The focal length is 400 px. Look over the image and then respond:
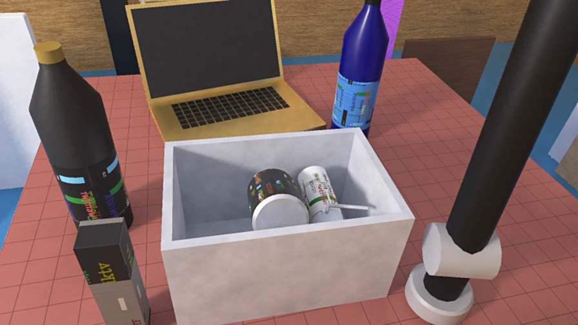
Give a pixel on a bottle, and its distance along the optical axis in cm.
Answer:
[360,69], 77.9 cm

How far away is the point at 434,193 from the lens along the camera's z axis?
0.785 metres

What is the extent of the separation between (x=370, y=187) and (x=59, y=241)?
49.8 centimetres

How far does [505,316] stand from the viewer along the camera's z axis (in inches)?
23.02

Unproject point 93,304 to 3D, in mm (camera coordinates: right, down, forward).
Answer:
(-273, 198, 564)

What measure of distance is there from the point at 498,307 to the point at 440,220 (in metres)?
0.176

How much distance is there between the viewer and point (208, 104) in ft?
3.178

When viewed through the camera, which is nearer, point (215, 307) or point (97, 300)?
point (97, 300)

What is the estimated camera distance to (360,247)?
50.7 cm

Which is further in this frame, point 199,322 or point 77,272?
point 77,272

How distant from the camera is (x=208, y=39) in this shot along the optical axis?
0.985 m

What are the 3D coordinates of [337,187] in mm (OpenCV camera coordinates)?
(84, 43, 702)

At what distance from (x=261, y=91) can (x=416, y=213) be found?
19.87 inches

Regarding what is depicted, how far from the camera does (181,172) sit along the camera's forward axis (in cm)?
61.0

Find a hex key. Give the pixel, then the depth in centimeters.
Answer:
[338, 206], 57.0 centimeters

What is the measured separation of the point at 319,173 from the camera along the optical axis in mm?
622

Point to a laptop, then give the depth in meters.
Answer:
(215, 69), 1.009 meters

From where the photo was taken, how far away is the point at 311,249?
1.601 ft

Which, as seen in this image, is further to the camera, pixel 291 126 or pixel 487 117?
pixel 291 126

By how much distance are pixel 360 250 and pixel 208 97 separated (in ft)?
2.061
